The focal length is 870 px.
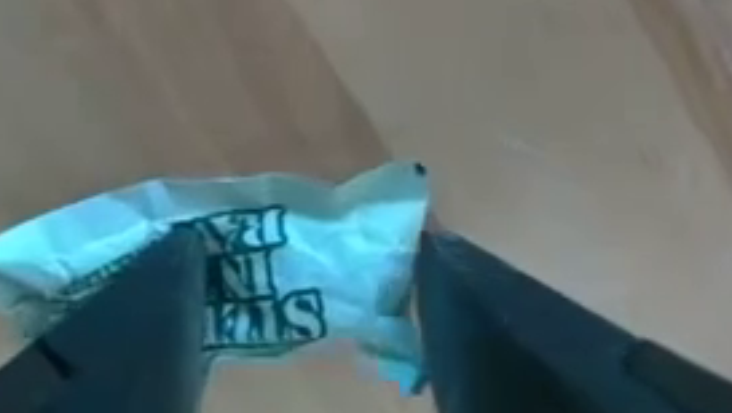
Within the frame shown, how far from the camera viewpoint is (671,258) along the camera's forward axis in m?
0.117

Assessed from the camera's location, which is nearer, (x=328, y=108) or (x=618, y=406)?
(x=618, y=406)

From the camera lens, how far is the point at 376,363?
0.380 feet

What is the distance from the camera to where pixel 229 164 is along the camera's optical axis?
0.103 metres

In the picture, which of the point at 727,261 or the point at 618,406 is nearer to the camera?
the point at 618,406

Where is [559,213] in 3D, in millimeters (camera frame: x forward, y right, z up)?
(112, 23, -1)

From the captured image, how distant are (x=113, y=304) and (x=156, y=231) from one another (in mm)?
19

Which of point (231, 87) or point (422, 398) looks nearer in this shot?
point (231, 87)

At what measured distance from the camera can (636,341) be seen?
0.078 m

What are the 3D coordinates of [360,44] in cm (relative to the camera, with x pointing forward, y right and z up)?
(10.0, -0.1, 1.9)

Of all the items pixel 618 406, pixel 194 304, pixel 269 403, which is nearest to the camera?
pixel 618 406

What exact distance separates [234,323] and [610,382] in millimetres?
47

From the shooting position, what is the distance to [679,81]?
10.8 cm

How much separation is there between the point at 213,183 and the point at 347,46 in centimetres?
2.2

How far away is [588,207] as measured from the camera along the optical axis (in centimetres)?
11.3

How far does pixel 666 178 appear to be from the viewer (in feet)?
0.370

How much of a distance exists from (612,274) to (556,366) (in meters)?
0.046

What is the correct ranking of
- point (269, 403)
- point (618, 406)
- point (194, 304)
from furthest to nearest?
point (269, 403), point (194, 304), point (618, 406)

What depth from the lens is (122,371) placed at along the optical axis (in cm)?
7.0

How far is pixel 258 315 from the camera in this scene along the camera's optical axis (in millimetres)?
104

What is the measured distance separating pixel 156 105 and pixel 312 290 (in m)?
0.028

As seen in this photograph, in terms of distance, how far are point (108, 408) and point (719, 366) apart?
0.089 m

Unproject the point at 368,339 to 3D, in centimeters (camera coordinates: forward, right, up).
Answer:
(10.9, 0.0, -1.6)
